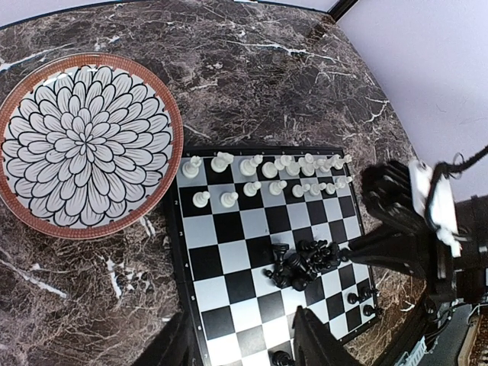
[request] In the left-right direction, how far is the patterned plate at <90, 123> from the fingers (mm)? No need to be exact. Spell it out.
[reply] left: one hundred sixty-four millimetres
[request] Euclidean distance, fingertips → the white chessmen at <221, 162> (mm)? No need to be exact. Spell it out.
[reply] two hundred one millimetres
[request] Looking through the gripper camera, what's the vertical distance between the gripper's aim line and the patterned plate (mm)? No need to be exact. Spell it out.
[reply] up: forty-five millimetres
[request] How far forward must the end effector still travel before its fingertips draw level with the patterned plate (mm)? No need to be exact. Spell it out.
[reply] one hundred ninety-one millimetres
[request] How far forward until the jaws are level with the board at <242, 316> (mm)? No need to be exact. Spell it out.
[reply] one hundred ten millimetres
